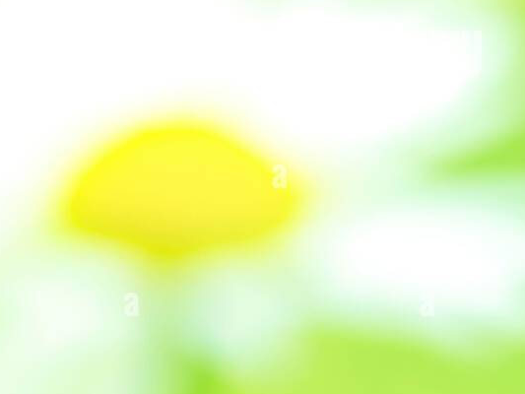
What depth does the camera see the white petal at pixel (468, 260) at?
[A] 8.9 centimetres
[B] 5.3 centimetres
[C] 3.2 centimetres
A
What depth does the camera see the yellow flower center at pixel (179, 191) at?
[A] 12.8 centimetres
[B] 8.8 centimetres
B
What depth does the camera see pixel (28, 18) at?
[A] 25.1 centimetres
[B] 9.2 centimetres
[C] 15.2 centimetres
B
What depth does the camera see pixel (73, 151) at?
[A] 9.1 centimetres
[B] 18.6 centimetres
A
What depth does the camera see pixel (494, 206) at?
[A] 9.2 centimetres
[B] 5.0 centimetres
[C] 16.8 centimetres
A
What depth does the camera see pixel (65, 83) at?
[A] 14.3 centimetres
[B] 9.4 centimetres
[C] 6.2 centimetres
B
